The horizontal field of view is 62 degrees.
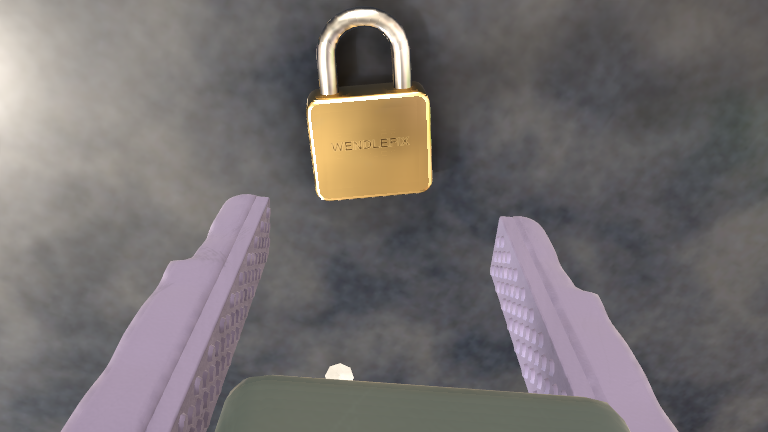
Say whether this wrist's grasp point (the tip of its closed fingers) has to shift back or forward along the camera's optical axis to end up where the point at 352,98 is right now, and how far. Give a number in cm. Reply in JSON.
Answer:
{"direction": "forward", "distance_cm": 3.3}

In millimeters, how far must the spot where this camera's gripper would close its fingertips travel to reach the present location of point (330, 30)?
70

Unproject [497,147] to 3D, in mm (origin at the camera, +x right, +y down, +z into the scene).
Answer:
(41, -25, 229)

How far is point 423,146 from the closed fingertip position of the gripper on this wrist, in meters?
0.052

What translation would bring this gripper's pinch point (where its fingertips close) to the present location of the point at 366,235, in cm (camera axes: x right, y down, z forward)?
(-0.6, 0.2, 7.2)

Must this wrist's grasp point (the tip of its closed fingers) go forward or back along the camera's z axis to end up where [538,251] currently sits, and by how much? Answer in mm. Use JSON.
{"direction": "back", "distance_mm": 21}

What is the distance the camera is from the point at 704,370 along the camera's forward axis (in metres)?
0.284

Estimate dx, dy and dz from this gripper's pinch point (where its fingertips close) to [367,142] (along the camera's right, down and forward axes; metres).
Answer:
(-0.005, -0.029, 0.040)

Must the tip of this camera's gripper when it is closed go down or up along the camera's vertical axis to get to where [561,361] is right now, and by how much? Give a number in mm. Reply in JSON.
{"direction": "down", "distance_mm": 20}

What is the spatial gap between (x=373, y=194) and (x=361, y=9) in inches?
2.37

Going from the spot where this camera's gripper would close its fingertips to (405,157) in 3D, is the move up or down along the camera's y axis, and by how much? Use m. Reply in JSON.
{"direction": "up", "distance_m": 0.024}

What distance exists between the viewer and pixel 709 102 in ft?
0.746

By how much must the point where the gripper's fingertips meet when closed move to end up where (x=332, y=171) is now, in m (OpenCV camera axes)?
(-0.017, -0.020, 0.043)

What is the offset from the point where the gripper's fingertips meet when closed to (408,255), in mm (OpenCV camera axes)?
(10, 10, 77)

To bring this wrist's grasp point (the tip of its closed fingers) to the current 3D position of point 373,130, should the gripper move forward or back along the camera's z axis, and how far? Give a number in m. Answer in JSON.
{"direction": "forward", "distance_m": 0.038}

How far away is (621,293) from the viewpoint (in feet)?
0.859

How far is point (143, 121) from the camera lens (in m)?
0.215

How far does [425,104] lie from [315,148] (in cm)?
3.8

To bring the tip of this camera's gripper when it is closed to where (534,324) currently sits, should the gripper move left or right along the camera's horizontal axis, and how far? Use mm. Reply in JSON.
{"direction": "right", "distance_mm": 30}

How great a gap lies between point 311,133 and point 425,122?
0.122 ft
